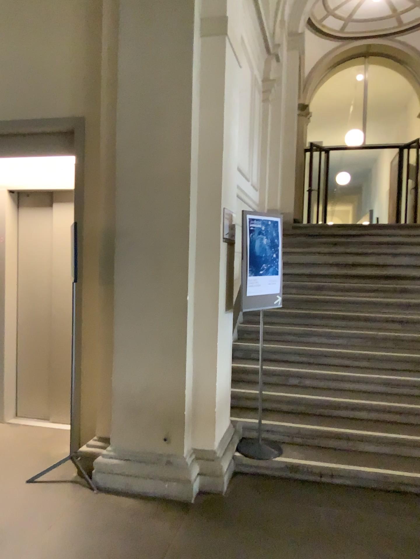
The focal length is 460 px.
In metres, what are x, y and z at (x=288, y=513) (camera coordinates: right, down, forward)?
(0.50, 1.50, 2.89)

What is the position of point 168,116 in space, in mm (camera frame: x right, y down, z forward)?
(-270, -1047, 3080)

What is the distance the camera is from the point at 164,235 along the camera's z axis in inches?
122

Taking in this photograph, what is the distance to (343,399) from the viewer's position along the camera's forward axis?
12.9ft

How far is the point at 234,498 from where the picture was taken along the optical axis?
3062 millimetres

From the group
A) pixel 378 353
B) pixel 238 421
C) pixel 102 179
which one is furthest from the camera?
pixel 378 353

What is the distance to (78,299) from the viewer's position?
3.77m

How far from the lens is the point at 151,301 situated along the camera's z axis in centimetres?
315

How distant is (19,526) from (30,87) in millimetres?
3209

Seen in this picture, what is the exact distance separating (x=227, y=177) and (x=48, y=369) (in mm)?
2604

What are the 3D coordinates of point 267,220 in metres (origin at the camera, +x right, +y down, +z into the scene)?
(0.45, -0.41, 3.58)

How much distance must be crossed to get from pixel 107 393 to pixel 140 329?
59 cm

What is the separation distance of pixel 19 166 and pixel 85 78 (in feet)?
3.69

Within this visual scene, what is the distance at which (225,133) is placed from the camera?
3.19 m

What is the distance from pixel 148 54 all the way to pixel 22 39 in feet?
4.56

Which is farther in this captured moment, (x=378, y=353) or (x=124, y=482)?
(x=378, y=353)

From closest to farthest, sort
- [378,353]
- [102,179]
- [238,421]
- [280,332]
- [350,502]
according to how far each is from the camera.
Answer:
[350,502]
[102,179]
[238,421]
[378,353]
[280,332]

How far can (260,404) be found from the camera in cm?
399

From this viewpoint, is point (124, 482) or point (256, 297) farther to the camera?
point (256, 297)

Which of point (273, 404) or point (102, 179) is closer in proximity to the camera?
point (102, 179)

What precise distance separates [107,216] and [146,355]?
1.01 metres

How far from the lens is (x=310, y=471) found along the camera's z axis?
3.29 m

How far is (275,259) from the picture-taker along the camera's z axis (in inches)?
144
